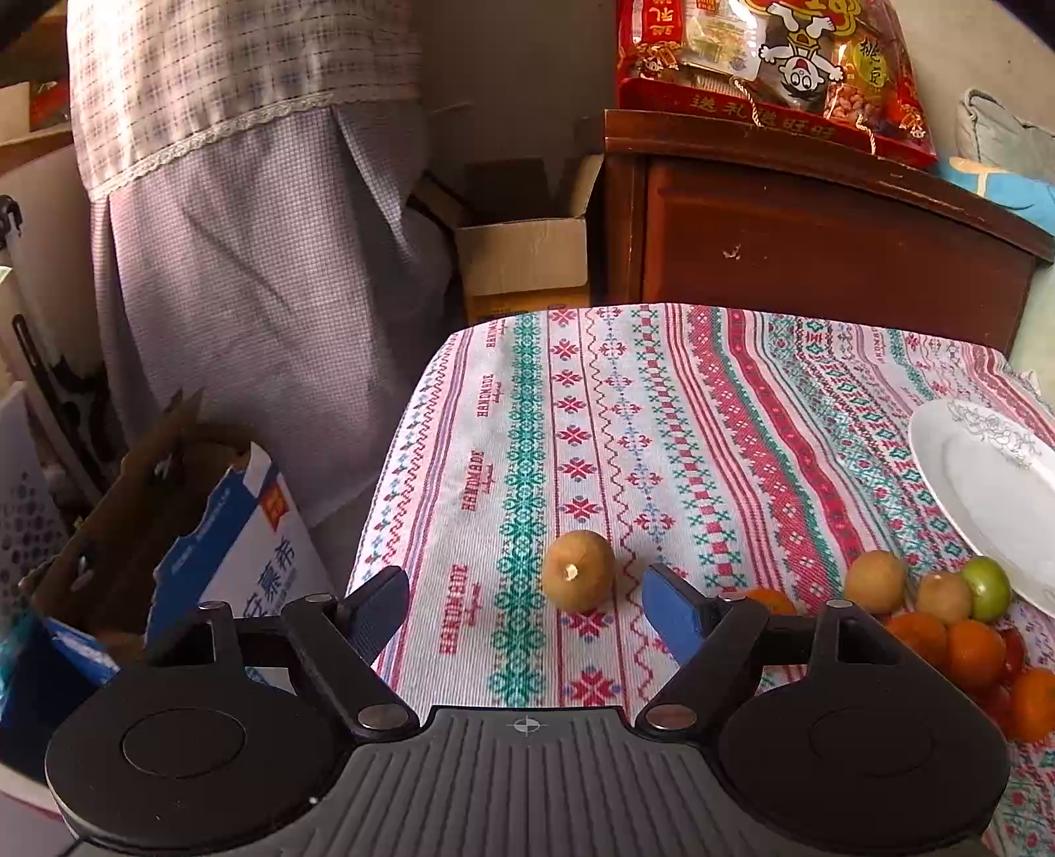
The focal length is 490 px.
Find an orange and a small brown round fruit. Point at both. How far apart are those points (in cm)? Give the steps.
Orange: at (921, 632), depth ~ 12.8 cm
Small brown round fruit: at (580, 560), depth ~ 16.9 cm
Gap in the image plane ~ 12.8 cm
Depth gap = 16.9 - 12.8 = 4.1 cm
Distance = sqrt(gap in the image plane**2 + depth gap**2) = sqrt(12.8**2 + 4.1**2) = 13.4 cm
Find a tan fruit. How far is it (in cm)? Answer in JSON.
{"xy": [943, 593], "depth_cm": 14.4}
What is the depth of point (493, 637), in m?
0.169
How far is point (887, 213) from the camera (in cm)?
27.5
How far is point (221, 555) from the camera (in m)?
0.310
